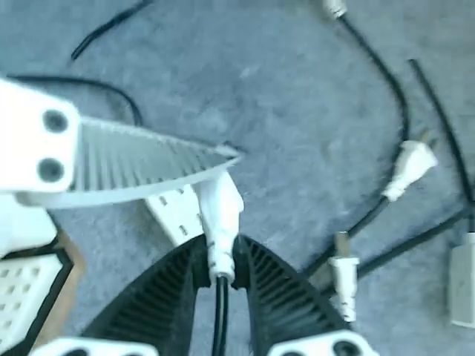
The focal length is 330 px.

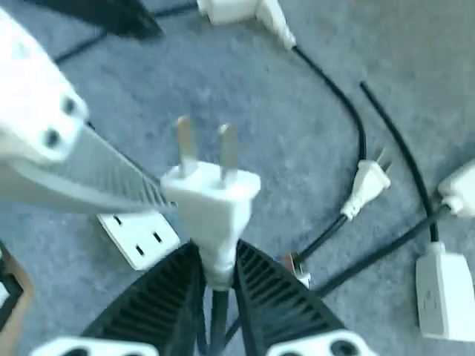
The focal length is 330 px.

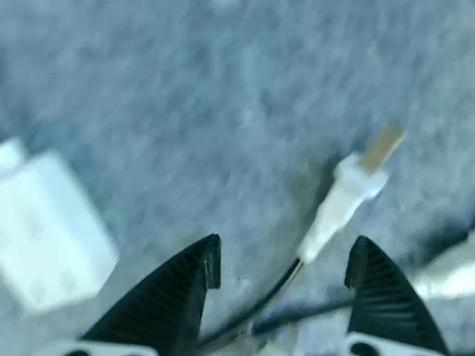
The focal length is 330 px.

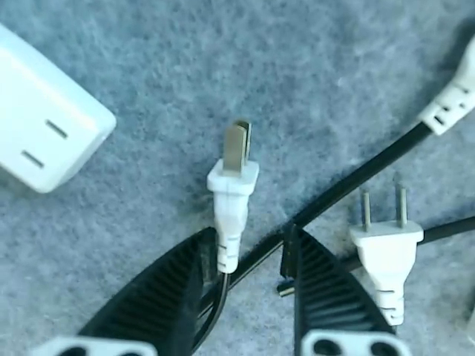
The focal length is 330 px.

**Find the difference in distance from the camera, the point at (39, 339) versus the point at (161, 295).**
1.9 inches

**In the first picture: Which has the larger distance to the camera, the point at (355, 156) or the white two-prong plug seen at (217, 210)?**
the point at (355, 156)

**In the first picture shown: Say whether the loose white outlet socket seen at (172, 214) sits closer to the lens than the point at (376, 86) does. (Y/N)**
Y

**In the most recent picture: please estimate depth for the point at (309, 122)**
4.5 inches

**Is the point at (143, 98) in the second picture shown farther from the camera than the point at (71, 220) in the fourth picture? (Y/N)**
Y

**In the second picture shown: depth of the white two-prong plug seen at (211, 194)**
3.7 inches

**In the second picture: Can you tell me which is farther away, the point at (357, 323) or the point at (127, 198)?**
the point at (357, 323)

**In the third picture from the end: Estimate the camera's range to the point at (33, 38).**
9.3 inches

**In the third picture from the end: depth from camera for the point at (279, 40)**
10.0 inches

